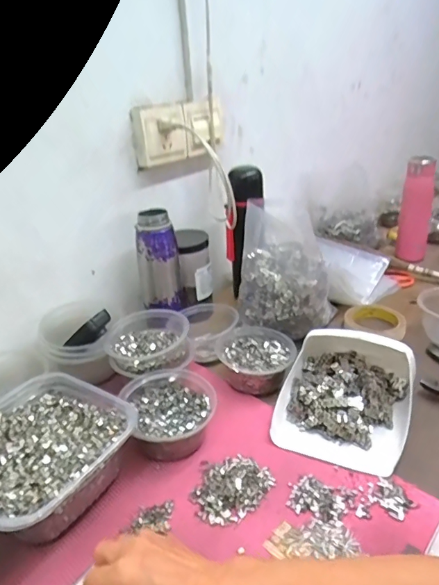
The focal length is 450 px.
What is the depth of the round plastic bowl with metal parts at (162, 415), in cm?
54.7
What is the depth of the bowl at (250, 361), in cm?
64.6
